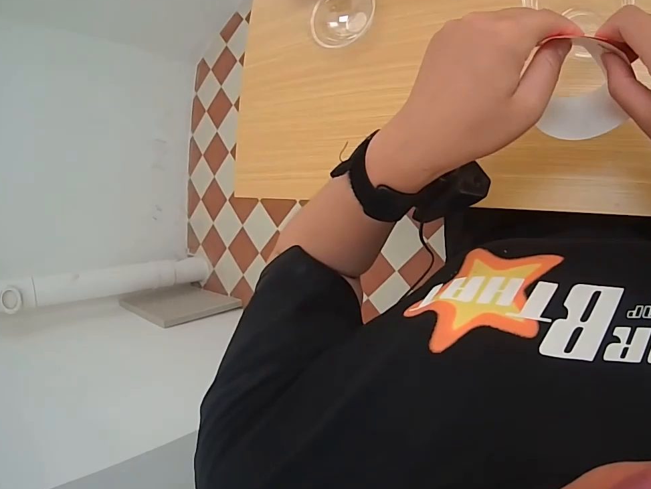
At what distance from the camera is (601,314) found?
0.206 metres

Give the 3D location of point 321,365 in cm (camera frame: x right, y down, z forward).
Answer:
(-0.4, 7.3, 24.2)

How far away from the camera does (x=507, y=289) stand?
0.242m

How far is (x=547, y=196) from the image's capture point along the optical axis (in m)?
0.362

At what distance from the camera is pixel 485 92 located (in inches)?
7.62

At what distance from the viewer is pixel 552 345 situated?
0.208 meters

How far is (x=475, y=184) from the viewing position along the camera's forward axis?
27.3 cm

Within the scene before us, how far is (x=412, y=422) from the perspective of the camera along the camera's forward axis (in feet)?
0.653

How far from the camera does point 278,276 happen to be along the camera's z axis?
35.0 centimetres

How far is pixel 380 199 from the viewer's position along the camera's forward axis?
27.0 centimetres
